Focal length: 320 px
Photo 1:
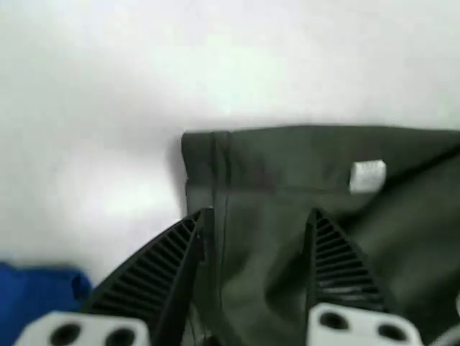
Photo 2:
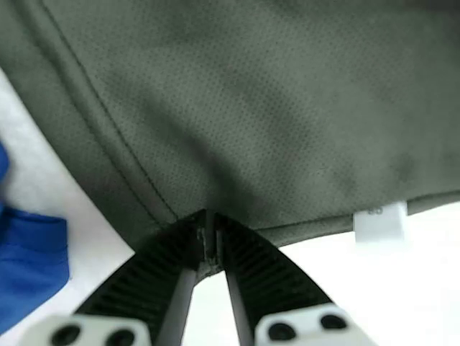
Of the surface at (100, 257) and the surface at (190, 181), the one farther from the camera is the surface at (100, 257).
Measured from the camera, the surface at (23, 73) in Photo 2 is 4.7 inches away.
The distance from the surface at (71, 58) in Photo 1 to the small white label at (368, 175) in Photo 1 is 5.3 inches.
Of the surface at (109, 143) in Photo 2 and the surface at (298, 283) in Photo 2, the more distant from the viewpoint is the surface at (109, 143) in Photo 2.
